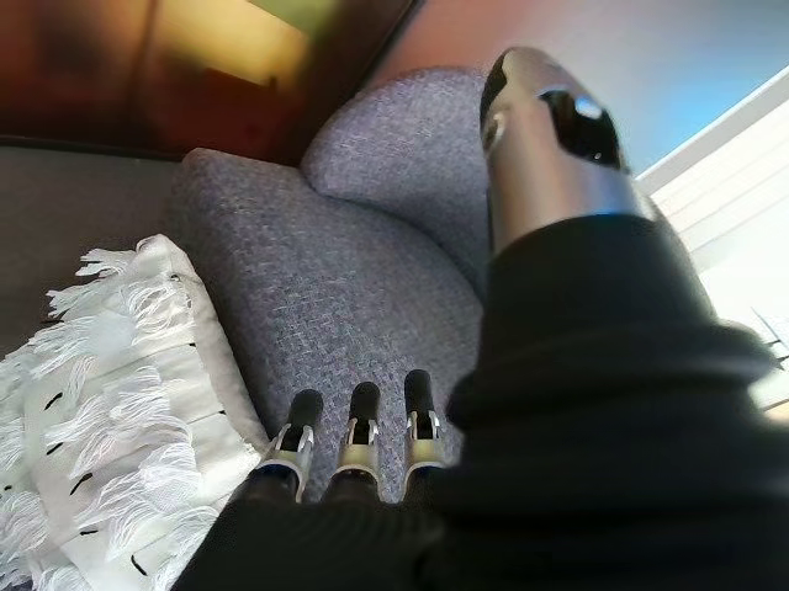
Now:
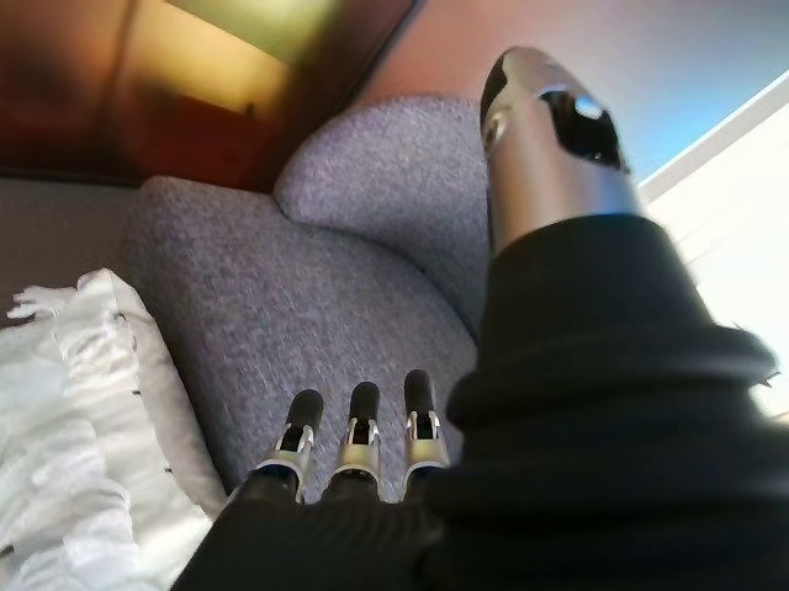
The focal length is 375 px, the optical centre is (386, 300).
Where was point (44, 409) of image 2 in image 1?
[115, 356]
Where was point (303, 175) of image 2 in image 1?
[331, 149]
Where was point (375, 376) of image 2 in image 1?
[399, 341]
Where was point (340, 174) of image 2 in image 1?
[366, 148]
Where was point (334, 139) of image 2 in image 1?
[360, 114]
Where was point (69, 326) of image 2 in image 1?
[133, 284]
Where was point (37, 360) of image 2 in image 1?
[107, 313]
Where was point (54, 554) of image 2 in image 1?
[130, 479]
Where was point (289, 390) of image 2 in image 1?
[322, 349]
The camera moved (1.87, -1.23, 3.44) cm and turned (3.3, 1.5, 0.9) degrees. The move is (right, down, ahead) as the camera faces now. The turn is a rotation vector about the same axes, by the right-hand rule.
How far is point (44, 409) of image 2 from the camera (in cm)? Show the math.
Same point in image 1: (115, 356)
Lens distortion: small
With the camera's turn undone = (115, 356) rotated by (-3.3, -1.5, -0.9) degrees = (98, 384)
Disparity in x = 98 − 44 = 54 px
Pixels from centre = 98 − 386 = -288 px
Depth = (focal length × move right − pixels from centre × move ahead) / disparity = (375 × 1.87 − (-288) × 3.44) / 54 = (701.25 − (-990.72)) / 54 = 1691.97 / 54 = 31.3 cm
